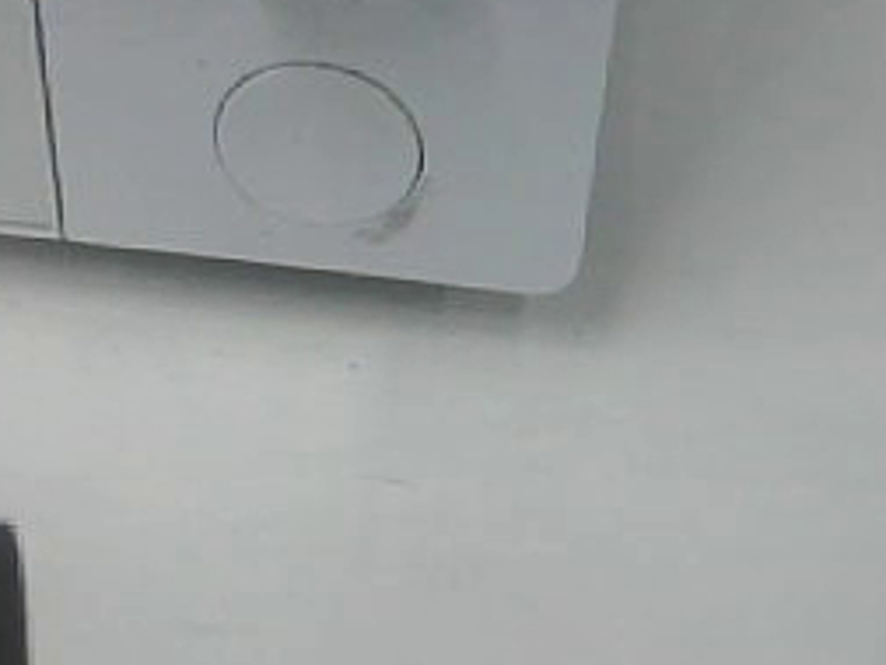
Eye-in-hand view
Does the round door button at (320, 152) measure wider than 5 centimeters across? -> no
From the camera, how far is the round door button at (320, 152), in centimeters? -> 29.8
